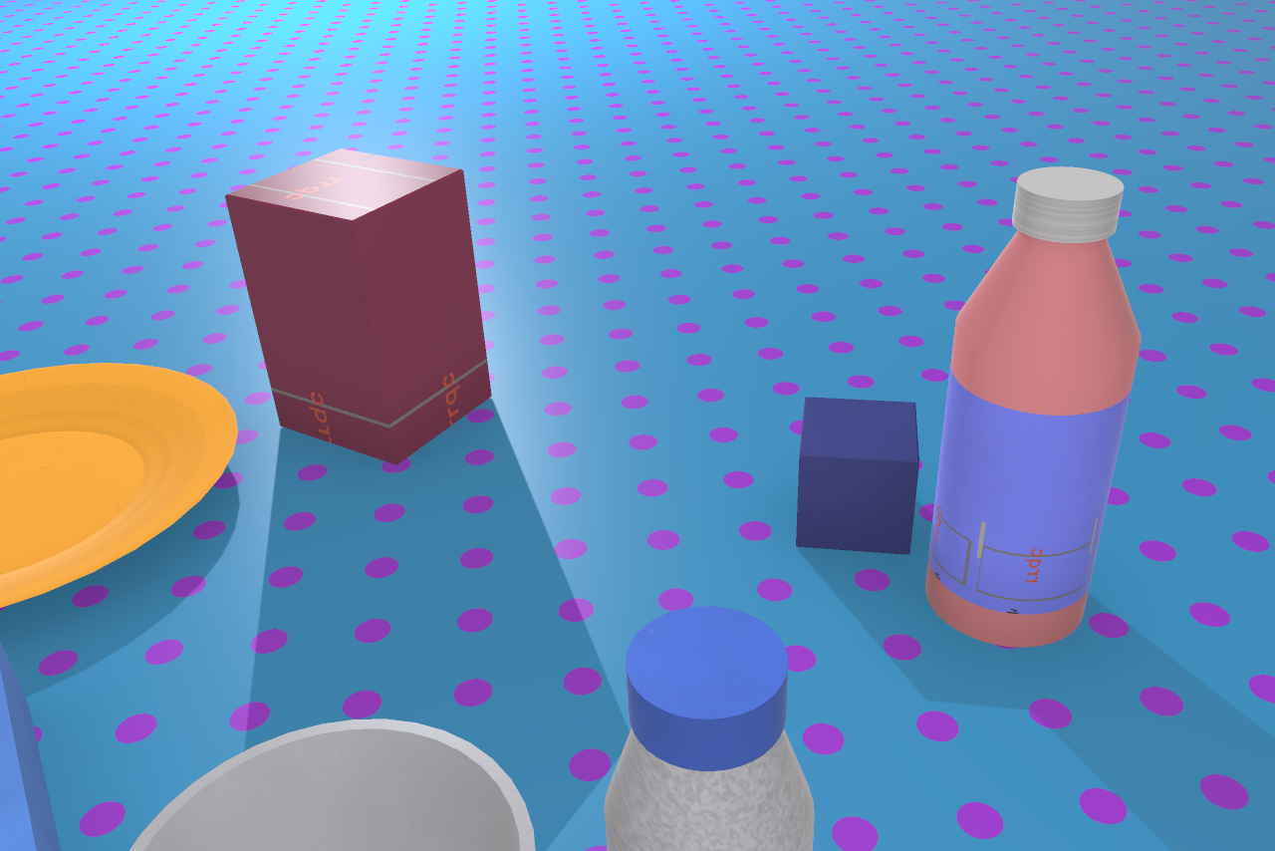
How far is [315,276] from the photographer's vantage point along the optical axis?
47.8cm

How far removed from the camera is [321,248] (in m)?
0.468

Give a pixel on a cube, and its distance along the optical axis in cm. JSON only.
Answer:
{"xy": [858, 475], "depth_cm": 42.5}

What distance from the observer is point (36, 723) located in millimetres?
382

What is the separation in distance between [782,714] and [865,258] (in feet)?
1.702

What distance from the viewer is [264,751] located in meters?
0.248

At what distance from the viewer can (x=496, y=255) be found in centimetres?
71.8

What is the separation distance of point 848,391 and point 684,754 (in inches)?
14.59

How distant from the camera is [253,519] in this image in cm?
48.0

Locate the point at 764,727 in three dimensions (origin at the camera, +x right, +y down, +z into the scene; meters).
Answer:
(0.023, 0.054, 0.202)

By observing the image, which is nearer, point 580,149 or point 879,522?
point 879,522

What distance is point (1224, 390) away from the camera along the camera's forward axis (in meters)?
0.537

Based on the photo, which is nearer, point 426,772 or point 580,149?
point 426,772

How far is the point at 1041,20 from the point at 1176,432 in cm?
85.9

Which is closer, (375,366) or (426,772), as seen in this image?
(426,772)

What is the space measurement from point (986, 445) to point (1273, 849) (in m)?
0.139

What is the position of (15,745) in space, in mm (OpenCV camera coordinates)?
(-177, 91, 321)

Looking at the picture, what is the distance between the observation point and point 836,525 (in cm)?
43.8
